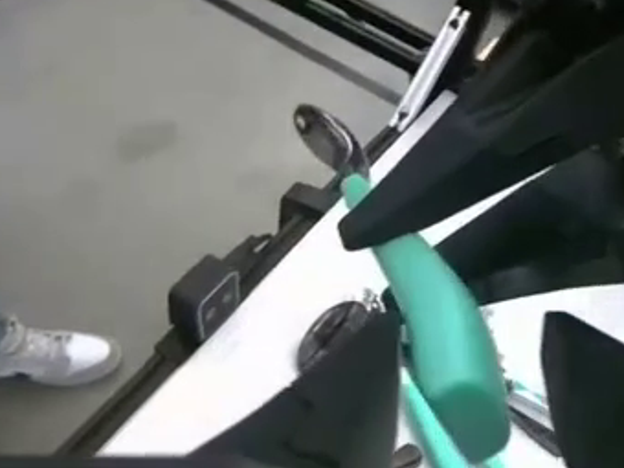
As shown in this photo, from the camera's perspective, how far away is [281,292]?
484 mm

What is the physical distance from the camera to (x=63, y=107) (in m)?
1.811

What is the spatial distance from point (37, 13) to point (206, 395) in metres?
2.029

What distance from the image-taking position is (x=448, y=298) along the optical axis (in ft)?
0.329

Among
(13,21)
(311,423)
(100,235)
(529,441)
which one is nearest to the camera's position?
(311,423)

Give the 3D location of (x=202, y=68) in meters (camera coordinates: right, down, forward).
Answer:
(-0.348, -0.544, 2.033)

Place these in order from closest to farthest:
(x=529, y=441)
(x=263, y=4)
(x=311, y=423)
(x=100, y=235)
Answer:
(x=311, y=423), (x=529, y=441), (x=100, y=235), (x=263, y=4)

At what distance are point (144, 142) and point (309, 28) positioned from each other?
0.892m

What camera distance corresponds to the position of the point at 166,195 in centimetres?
164.7

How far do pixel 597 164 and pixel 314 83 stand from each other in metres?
1.995

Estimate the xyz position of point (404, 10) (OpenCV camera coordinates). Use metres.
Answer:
(0.404, -0.968, 2.527)

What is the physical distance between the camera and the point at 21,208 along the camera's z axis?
5.114 ft

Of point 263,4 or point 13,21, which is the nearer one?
point 13,21

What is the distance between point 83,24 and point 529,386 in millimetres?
2035

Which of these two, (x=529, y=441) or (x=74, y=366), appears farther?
(x=74, y=366)

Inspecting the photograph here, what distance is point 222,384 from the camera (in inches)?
16.91

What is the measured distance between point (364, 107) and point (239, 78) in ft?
1.387

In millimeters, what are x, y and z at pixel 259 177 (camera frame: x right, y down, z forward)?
(-140, -162, 1737)

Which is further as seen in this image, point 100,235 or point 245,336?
point 100,235

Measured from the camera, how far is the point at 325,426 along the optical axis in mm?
65

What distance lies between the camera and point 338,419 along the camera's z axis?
0.216 ft

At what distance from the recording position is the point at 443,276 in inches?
4.21

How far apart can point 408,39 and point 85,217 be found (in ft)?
3.523
